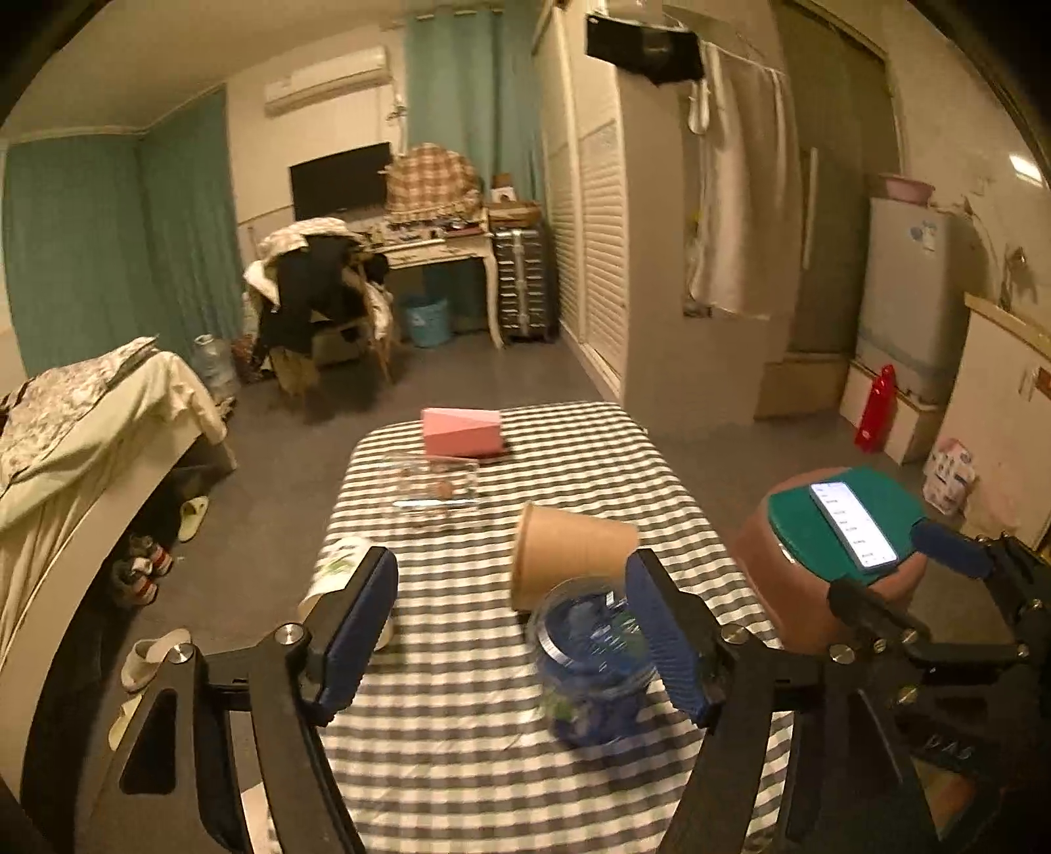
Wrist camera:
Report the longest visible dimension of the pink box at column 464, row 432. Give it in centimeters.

9.7 cm.

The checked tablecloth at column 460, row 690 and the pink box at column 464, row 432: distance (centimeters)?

30.4 cm.

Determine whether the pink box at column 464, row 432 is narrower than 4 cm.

No.

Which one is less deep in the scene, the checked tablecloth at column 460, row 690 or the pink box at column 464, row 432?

The checked tablecloth.

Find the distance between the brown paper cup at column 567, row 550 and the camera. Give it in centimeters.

27.2 cm.

